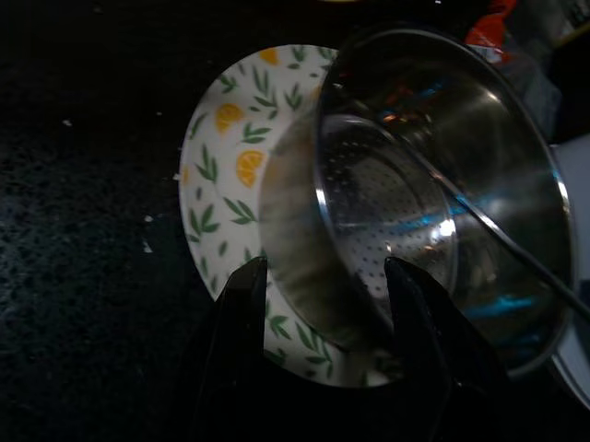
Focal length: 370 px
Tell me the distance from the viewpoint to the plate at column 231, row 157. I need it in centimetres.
17.0
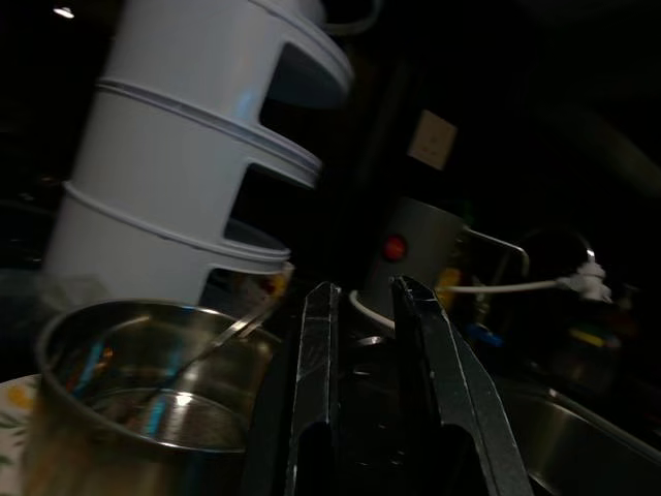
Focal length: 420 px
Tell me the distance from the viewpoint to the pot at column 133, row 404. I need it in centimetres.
23.8
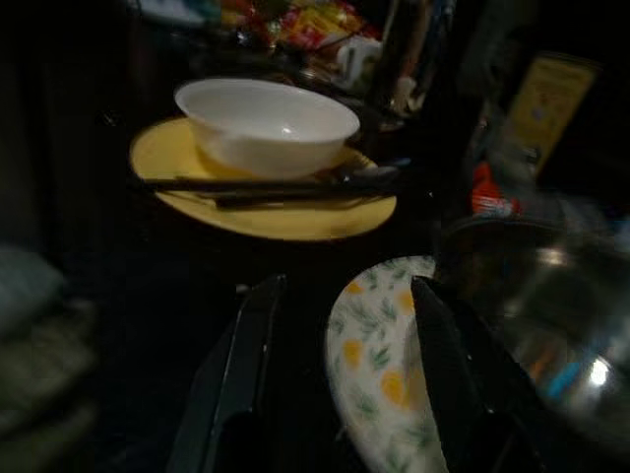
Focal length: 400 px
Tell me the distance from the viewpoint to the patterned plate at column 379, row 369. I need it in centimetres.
18.1
